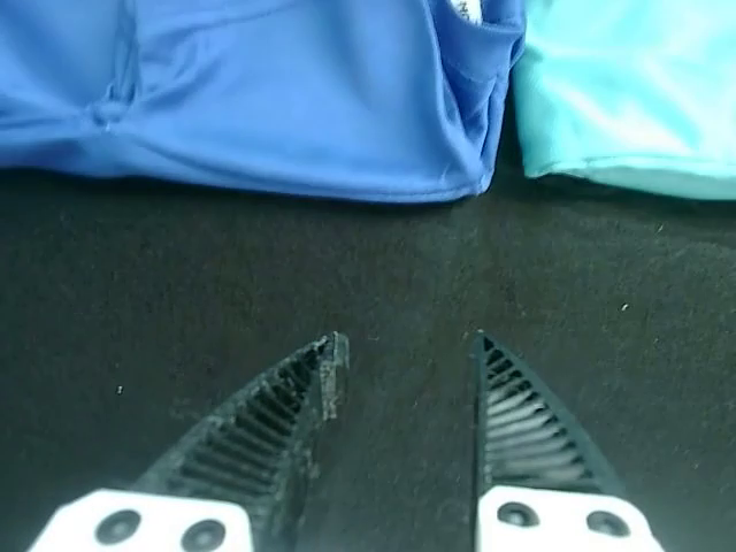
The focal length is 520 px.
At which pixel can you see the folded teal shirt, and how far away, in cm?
(631, 92), 20.3 cm

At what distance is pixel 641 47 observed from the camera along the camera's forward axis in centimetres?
20.6

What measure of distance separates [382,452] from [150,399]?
101mm

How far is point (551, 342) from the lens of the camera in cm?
24.0

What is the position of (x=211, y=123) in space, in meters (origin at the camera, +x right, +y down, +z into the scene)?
(-0.067, -0.060, 0.205)

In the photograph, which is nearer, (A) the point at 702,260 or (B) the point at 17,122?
(B) the point at 17,122

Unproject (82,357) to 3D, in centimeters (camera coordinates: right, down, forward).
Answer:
(-12.0, 3.2, 20.9)

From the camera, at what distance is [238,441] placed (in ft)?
0.302

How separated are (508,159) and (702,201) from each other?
99mm

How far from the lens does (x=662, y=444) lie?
0.824 ft

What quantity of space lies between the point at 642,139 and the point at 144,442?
0.233m

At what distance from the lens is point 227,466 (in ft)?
0.284

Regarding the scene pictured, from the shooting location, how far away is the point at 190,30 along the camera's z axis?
0.199 meters

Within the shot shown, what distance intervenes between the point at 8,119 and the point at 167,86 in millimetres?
56

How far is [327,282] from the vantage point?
222mm

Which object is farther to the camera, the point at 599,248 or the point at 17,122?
the point at 599,248

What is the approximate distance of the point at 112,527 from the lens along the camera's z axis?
72 mm
